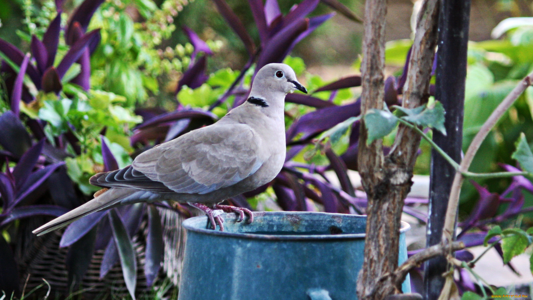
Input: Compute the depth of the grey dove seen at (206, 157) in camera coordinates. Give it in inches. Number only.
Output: 31.5
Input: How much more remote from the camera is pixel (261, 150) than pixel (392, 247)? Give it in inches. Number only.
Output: 8.2
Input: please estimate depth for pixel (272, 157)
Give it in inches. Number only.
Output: 31.2
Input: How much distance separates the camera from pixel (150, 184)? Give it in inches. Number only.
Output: 31.1
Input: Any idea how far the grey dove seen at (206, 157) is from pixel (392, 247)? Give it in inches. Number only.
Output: 11.4
